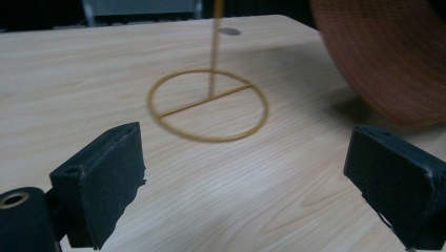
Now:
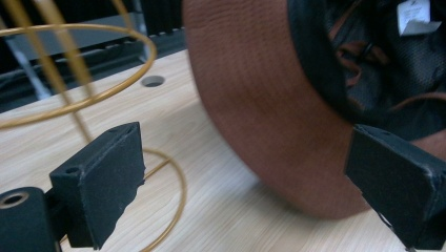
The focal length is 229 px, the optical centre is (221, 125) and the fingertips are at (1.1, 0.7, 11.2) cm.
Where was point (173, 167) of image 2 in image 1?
[255, 90]
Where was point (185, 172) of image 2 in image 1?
[267, 97]
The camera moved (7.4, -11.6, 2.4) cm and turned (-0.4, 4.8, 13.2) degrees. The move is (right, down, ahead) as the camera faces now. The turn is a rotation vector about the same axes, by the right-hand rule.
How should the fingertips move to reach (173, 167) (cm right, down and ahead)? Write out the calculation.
In image 1: (255, 90)
Lens distortion: small
Without the rotation = (255, 90) rotated by (0.4, -4.8, -13.2) degrees = (227, 84)
Disparity in y = 84 - 167 = -83 px
Pixels from centre = 84 - 125 = -41 px
Depth = (focal length * move down - pixels from centre * move ahead) / disparity = (229 * (-11.6) - (-41) * 2.4) / (-83) = (-2656.4 - (-98.4)) / (-83) = -2558 / (-83) = 30.8 cm
Right of the camera ≈ -6.6 cm
Down from the camera ≈ 5.7 cm
From the fingertips = (right, down, depth) - fingertips = (-6.6, 5.7, 30.8) - (1.1, 0.7, 11.2) = (-7.7, 5.0, 19.6) cm
Between the fingers? no
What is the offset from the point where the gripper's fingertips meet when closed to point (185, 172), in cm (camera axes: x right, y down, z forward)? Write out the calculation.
In image 1: (267, 97)
Lens distortion: small
Without the rotation = (267, 97) rotated by (0.4, -4.8, -13.2) degrees = (240, 88)
Disparity in y = 88 - 172 = -84 px
Pixels from centre = 88 - 125 = -37 px
Depth = (focal length * move down - pixels from centre * move ahead) / disparity = (229 * (-11.6) - (-37) * 2.4) / (-84) = (-2656.4 - (-88.8)) / (-84) = -2567.6 / (-84) = 30.6 cm
Right of the camera = (x - centre x) * depth / focal length = (185 - 221) * 30.6 / 229 = -4.8 cm
Down from the camera = (y - centre y) * depth / focal length = (172 - 125) * 30.6 / 229 = 6.3 cm
From the fingertips = (right, down, depth) - fingertips = (-4.8, 6.3, 30.6) - (1.1, 0.7, 11.2) = (-5.9, 5.6, 19.4) cm
Between the fingers? no
